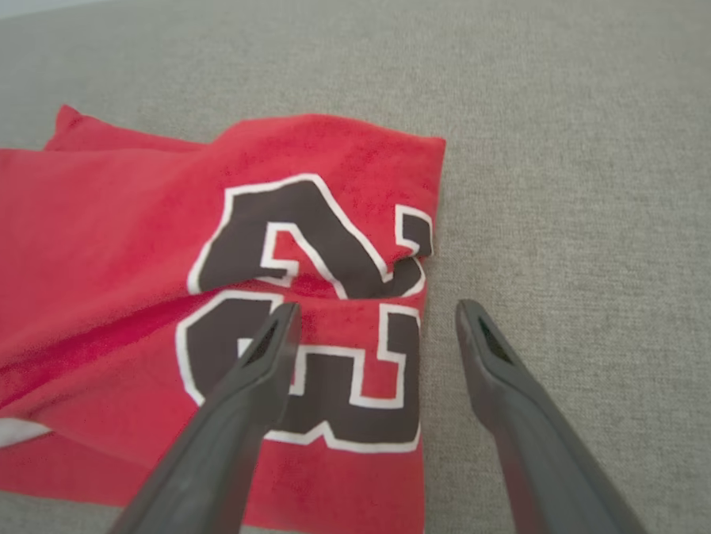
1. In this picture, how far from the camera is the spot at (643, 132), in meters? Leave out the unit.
0.176
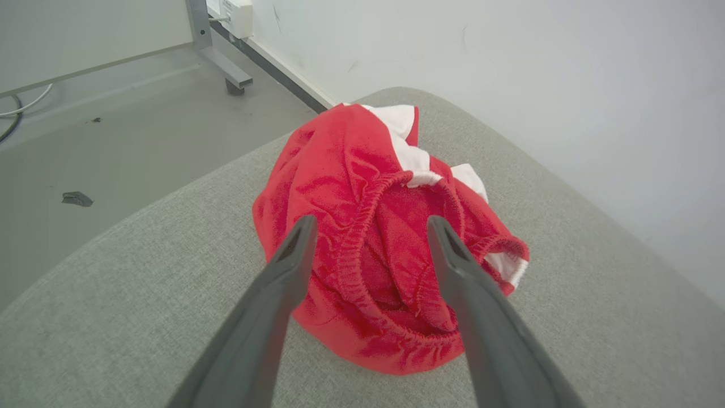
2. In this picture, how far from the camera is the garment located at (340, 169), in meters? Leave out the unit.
0.145
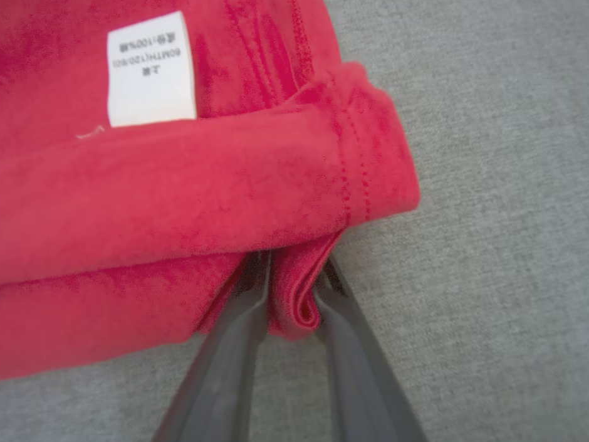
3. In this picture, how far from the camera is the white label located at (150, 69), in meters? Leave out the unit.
0.099
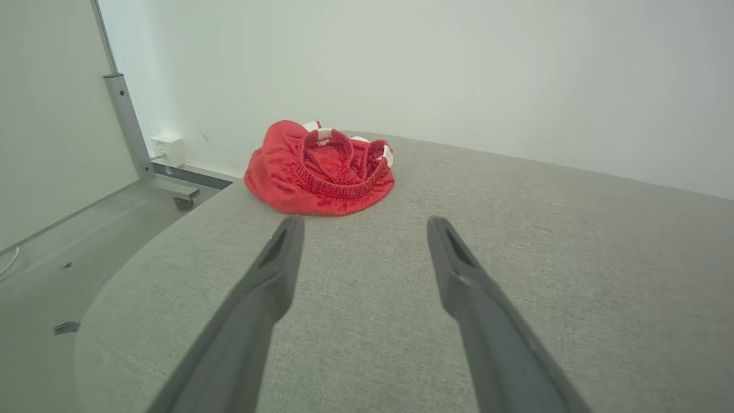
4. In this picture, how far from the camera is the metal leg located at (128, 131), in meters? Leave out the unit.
0.841
